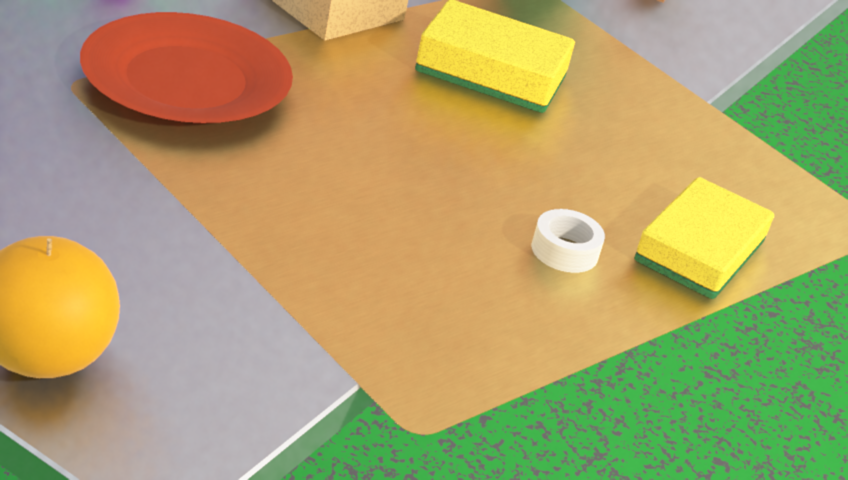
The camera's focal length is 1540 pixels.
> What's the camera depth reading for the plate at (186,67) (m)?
Depth: 1.17 m.
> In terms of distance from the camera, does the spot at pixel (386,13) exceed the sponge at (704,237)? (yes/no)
Yes.
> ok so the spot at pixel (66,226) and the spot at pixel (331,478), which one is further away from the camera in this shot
I think the spot at pixel (331,478).
